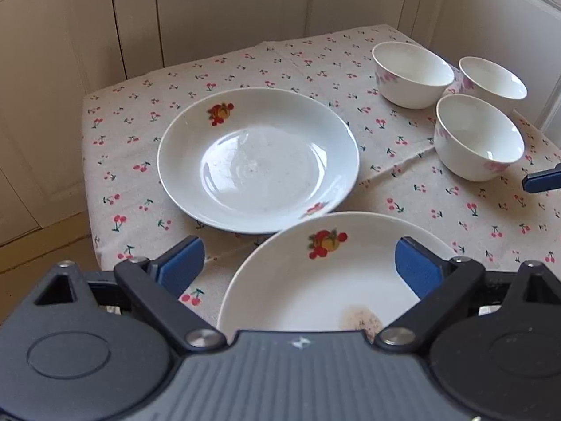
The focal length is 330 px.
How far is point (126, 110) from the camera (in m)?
0.359
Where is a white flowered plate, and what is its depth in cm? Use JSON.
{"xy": [256, 161], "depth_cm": 32.0}
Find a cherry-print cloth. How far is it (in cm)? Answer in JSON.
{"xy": [495, 223], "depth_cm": 29.0}
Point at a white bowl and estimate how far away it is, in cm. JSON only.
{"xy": [401, 85], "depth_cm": 37.0}
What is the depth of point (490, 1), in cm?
71.0
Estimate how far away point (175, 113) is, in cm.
36.1
